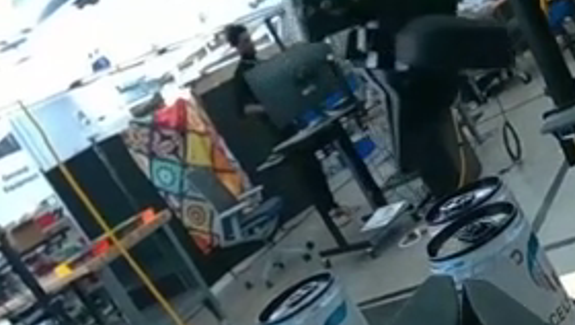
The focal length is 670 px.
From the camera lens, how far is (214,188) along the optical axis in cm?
520.1

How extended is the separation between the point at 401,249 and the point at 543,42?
3081mm

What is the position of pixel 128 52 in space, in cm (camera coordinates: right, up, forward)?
(-113.9, 80.1, 518.0)

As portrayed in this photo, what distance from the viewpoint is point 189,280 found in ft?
15.16

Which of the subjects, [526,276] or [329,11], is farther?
[329,11]

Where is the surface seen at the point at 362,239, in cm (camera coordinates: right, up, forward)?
(51.4, -52.1, 445.4)

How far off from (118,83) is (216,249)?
141.2 centimetres

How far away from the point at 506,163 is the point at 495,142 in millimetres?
417

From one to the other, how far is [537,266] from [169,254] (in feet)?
14.45

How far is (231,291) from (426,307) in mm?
5161

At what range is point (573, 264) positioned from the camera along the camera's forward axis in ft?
8.90

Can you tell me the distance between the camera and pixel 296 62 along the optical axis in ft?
14.65

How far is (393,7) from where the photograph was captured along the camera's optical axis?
0.41 metres

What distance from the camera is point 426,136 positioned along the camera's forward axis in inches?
17.04

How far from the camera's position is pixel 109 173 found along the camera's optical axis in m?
4.81

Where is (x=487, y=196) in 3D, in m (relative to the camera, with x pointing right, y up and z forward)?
(0.111, -0.019, 0.357)

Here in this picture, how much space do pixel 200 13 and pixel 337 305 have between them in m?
5.15

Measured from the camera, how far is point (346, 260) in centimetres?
454.3

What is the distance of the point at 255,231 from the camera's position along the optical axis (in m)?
5.19
